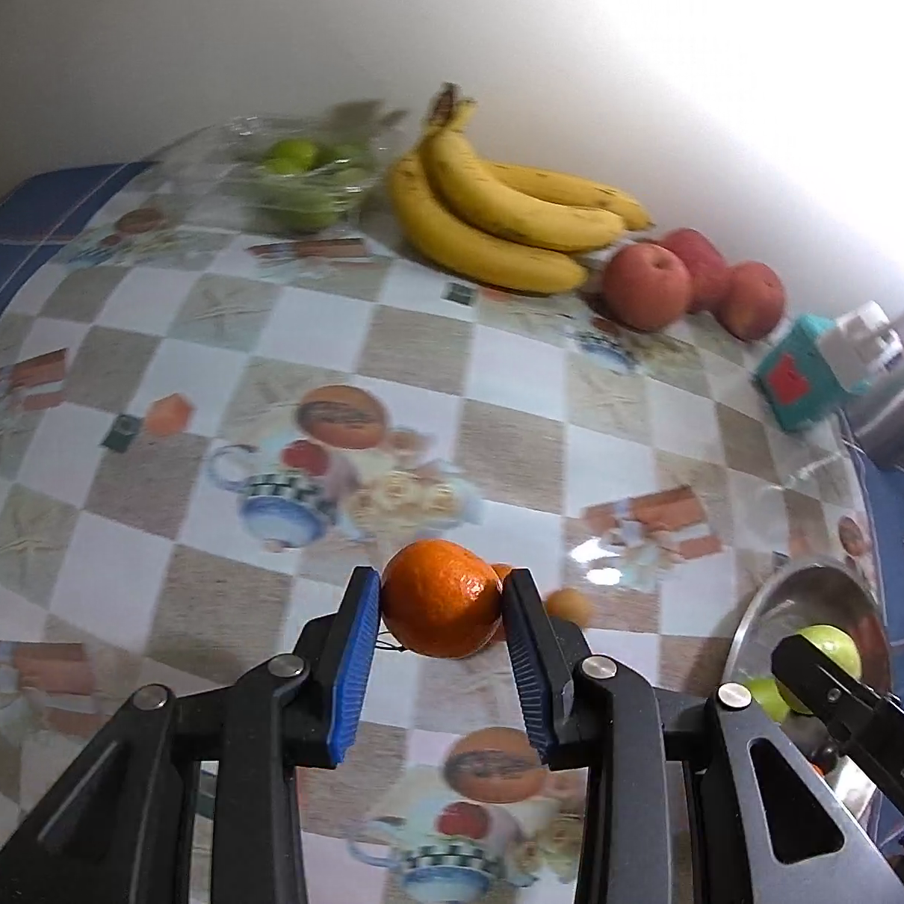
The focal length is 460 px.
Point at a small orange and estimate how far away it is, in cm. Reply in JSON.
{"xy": [442, 595], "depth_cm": 11.1}
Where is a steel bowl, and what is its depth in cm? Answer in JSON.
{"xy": [811, 588], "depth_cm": 24.0}
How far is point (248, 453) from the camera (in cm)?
23.6
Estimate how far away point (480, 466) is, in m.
0.26
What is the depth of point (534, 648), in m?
0.08
